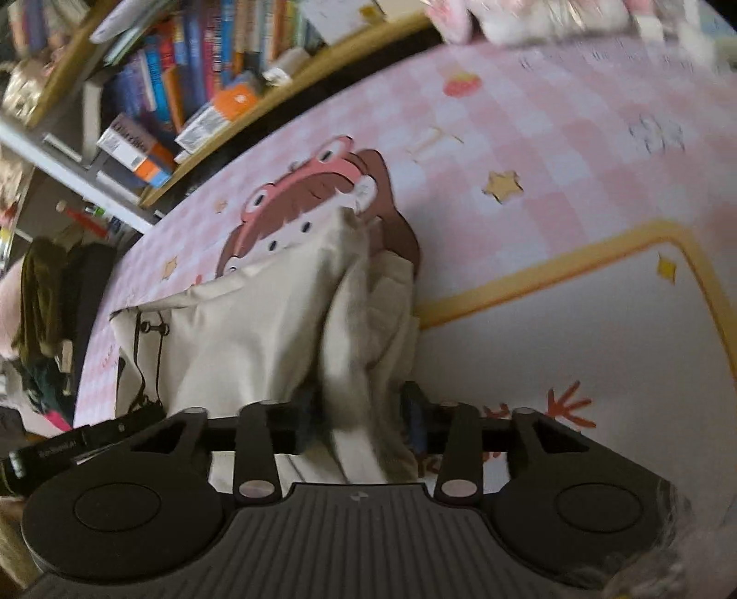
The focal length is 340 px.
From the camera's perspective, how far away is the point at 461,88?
0.818 ft

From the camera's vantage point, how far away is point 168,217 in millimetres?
502

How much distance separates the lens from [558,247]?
6.15 inches

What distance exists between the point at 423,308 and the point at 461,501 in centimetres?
13.9

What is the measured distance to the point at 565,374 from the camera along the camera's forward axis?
0.132 metres

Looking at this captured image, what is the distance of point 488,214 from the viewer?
187 millimetres

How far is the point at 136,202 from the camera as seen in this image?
1.753ft

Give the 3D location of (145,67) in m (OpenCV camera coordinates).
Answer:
(-0.320, -0.361, 0.351)

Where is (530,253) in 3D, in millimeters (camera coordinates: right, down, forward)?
(91, -28, 164)

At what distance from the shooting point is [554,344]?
0.140m

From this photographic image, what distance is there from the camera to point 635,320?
0.395ft

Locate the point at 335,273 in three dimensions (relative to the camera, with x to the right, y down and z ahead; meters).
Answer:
(-0.009, -0.015, 0.150)

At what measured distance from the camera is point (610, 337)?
12.5 centimetres

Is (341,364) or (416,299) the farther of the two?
(416,299)

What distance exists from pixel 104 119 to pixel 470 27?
0.552 m

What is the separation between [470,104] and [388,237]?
0.461 feet

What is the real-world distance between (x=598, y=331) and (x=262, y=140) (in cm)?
43.8

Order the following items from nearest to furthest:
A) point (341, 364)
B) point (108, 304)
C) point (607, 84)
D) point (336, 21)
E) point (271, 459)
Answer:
point (271, 459) < point (341, 364) < point (607, 84) < point (336, 21) < point (108, 304)

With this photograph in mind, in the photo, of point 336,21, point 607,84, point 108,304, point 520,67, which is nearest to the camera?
point 607,84

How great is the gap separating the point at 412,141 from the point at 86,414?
0.615m

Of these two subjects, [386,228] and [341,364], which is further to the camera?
[386,228]

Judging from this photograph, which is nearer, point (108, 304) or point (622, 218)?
point (622, 218)

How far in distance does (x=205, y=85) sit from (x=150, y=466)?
53.5 centimetres
